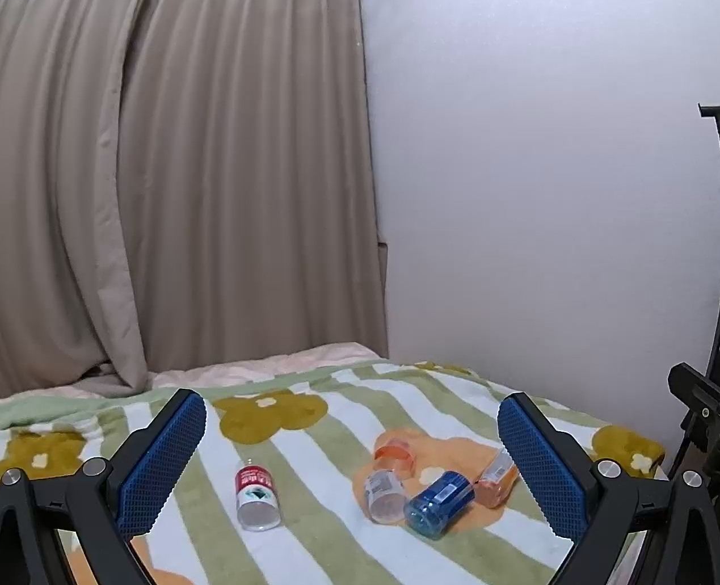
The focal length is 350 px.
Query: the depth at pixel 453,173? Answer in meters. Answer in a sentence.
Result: Seen from the camera, pixel 453,173 lies at a depth of 1.053 m.
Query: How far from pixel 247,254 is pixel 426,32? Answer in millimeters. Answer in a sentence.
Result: The distance of pixel 426,32 from pixel 247,254 is about 1063 mm.
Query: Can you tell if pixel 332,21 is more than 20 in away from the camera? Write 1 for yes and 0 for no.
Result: 1
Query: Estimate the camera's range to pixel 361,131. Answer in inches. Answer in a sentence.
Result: The camera sees pixel 361,131 at a depth of 52.0 in.
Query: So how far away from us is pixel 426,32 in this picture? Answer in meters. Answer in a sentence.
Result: Pixel 426,32 appears at a camera distance of 1.025 m.
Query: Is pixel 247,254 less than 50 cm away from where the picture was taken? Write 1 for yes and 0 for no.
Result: 0
